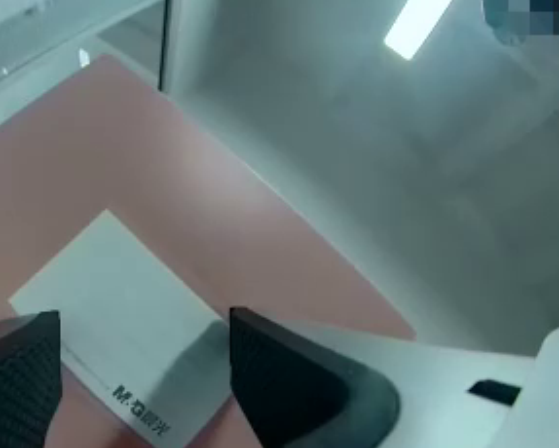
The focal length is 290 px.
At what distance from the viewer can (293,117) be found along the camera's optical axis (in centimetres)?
279.5

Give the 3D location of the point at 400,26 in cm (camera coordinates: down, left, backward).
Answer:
(-107.8, -79.4, -158.7)

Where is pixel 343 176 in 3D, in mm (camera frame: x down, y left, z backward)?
(-409, -580, -2774)

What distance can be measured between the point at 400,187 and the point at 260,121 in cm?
150.4

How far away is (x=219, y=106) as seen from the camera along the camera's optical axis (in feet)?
8.17

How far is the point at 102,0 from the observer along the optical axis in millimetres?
923

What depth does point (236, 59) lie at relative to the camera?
2.63 meters

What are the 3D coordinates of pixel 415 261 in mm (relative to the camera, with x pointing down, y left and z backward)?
(348, -1210, -2794)

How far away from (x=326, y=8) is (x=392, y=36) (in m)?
0.54

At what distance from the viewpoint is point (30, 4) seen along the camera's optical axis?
0.61 meters

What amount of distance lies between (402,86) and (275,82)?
1.15 m

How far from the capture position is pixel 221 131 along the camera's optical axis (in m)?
2.40

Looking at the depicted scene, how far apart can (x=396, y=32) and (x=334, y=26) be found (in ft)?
1.81

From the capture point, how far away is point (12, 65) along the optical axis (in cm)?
72.9

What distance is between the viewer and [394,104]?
2.41 m

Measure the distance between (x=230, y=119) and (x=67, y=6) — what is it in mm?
1758

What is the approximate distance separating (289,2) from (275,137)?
44.00 inches

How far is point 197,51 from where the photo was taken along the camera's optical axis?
2050 mm
